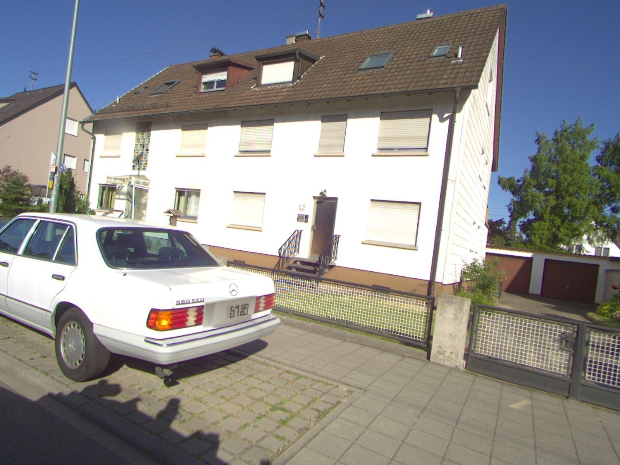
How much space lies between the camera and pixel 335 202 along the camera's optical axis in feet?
42.4

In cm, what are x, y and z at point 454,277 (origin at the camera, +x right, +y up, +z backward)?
(440, -132, -1193)

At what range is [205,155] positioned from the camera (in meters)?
15.7

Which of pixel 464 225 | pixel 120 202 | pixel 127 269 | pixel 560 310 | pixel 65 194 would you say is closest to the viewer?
pixel 127 269

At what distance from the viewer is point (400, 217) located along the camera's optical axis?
1179 cm

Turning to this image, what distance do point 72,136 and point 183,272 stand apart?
31.6 meters

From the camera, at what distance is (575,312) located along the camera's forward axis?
16.1 metres

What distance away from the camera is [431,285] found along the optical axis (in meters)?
11.2

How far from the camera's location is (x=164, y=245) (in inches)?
155

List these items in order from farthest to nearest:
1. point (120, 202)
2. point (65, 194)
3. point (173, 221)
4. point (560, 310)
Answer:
point (120, 202)
point (560, 310)
point (173, 221)
point (65, 194)

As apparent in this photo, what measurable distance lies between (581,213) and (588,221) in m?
3.06

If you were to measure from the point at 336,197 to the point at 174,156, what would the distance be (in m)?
8.06

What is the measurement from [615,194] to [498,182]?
8.87 m

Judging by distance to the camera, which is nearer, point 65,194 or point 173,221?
point 65,194

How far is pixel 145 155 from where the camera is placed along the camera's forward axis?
17.5 metres

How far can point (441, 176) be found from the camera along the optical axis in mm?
11230

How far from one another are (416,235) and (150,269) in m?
9.16

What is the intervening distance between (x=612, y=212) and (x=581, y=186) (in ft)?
23.8

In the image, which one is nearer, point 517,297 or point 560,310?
point 560,310

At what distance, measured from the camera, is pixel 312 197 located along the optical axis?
1320 cm

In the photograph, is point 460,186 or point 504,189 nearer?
point 460,186

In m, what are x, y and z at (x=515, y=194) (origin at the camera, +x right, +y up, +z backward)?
(21.45, 3.79, -41.48)

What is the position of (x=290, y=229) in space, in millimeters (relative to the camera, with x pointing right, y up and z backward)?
(-733, 114, -13495)
